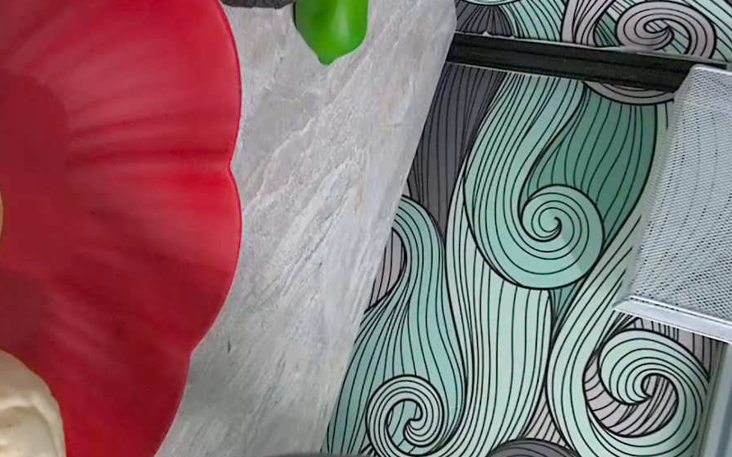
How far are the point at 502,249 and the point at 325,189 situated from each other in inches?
13.60

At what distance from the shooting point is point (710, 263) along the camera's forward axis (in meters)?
0.633

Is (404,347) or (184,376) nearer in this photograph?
(184,376)

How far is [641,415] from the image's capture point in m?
0.668

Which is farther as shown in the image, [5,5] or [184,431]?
[184,431]

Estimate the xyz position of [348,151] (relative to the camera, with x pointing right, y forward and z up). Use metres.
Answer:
(-0.020, 0.533, 0.067)

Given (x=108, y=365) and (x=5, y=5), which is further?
(x=108, y=365)

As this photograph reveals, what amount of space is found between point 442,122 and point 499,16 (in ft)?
0.492

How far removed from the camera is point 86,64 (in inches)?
8.59

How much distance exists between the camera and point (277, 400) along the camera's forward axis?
0.502 metres

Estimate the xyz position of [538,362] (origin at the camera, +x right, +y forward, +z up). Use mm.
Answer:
(211, 709, -159)

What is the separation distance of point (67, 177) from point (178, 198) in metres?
0.050

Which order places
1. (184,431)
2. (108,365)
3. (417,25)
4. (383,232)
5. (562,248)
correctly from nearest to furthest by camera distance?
(108,365) < (184,431) < (417,25) < (383,232) < (562,248)

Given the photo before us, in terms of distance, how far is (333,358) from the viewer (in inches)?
24.39

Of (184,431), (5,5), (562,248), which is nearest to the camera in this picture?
(5,5)

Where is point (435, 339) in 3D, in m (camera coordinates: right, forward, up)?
(0.088, 0.743, -0.141)

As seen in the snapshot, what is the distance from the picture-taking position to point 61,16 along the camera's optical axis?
0.200 meters

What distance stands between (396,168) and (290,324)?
0.265m

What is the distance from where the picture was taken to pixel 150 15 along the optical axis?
215 mm

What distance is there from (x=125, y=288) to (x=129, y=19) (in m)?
0.117

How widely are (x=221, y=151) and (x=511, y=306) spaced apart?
1.828ft

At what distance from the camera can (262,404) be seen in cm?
47.1

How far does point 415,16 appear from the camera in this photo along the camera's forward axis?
0.623 meters
